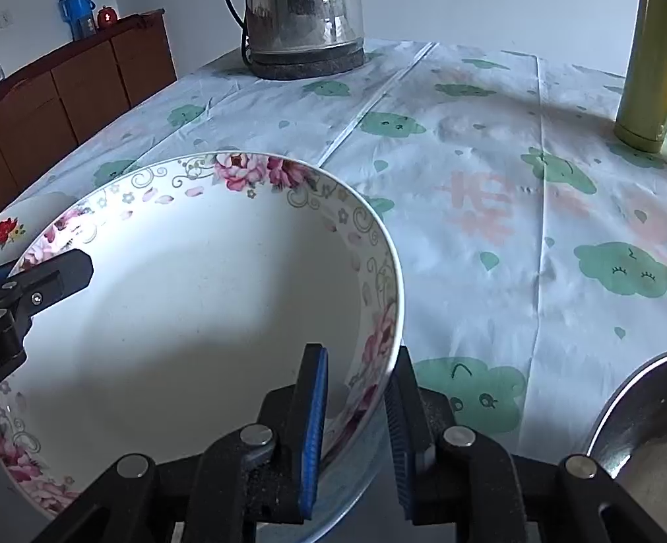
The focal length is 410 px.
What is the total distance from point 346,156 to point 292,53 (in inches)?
9.32

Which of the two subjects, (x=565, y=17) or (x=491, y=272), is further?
(x=565, y=17)

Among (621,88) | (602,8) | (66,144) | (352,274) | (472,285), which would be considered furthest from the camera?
(66,144)

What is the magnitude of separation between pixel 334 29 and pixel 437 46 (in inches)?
7.55

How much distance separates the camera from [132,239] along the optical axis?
7.36 inches

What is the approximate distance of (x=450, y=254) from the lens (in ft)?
0.74

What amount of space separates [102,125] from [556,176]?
2.19 metres

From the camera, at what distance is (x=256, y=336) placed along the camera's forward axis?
0.526ft

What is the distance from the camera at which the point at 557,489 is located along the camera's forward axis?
0.205 feet

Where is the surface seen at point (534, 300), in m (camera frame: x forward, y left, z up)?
(0.197, -0.106, -0.016)

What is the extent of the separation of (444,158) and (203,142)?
0.733 ft

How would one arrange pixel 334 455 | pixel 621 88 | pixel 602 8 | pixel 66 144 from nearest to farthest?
1. pixel 334 455
2. pixel 621 88
3. pixel 602 8
4. pixel 66 144

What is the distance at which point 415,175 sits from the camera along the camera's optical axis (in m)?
0.29

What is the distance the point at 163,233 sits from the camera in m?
0.19

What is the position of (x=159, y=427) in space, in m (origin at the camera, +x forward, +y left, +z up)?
(0.137, 0.067, -0.060)

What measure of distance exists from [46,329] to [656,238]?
369 mm

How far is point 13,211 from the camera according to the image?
0.884 feet

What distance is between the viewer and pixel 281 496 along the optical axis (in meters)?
0.07

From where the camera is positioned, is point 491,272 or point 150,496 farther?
point 491,272

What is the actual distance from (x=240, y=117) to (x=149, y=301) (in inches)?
11.11

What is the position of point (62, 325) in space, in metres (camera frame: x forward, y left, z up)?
(0.157, 0.126, -0.027)

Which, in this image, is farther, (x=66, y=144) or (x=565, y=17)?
(x=66, y=144)

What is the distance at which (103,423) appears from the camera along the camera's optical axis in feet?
0.45
